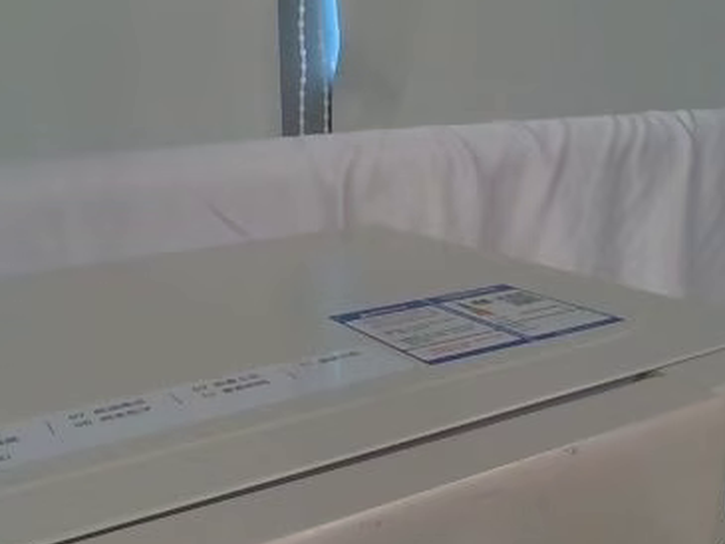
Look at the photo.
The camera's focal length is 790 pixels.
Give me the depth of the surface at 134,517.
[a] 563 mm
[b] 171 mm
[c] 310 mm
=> b
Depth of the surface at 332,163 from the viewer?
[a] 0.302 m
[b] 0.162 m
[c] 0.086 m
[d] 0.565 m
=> d
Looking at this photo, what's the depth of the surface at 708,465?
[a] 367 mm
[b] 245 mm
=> b
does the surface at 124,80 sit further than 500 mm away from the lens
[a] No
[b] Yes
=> b
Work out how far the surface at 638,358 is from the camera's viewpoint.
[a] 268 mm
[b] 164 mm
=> a
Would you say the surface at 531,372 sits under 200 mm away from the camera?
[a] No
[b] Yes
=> a
